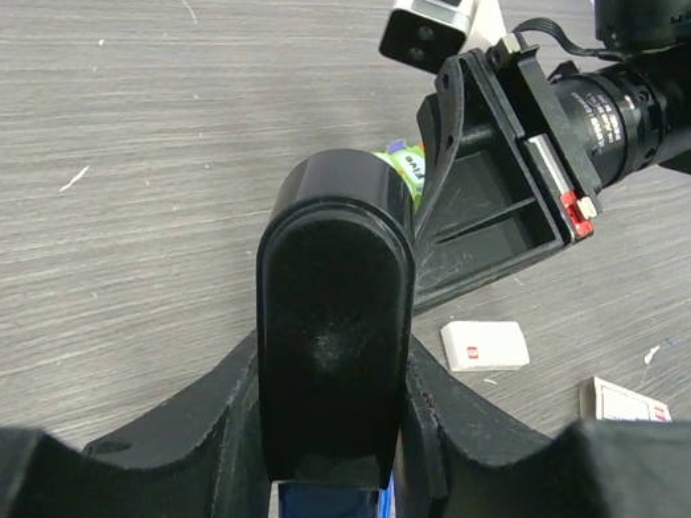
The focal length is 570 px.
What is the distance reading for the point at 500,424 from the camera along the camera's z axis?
3.31 inches

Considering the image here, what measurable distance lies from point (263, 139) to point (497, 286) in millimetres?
206

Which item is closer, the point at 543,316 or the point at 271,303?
the point at 271,303

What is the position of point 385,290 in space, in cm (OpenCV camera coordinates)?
(0.7, 0.5, 9.4)

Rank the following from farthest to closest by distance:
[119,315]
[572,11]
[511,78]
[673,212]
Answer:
[572,11]
[673,212]
[119,315]
[511,78]

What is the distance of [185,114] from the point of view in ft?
1.325

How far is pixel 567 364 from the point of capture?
1.374 feet

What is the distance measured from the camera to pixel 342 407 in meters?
0.104

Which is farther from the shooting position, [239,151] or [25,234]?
[239,151]

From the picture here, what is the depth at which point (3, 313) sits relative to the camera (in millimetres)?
290

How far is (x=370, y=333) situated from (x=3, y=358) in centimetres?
25.4

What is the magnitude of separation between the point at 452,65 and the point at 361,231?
199 millimetres

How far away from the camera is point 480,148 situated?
0.261m

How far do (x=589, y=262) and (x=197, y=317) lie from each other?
33.7cm

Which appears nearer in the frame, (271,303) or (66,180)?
(271,303)

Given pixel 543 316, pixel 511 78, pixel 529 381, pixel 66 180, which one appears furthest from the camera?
pixel 543 316

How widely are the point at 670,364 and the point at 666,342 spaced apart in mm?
19

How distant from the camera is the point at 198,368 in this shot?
31.4 cm

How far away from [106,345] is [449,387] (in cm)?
24.9

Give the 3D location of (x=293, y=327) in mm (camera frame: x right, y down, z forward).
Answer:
(-9, 12, 97)

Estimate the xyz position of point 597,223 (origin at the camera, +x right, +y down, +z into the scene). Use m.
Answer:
(0.230, -0.031, 0.521)

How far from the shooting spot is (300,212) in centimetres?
8.9

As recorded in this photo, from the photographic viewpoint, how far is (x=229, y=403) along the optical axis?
3.64 inches
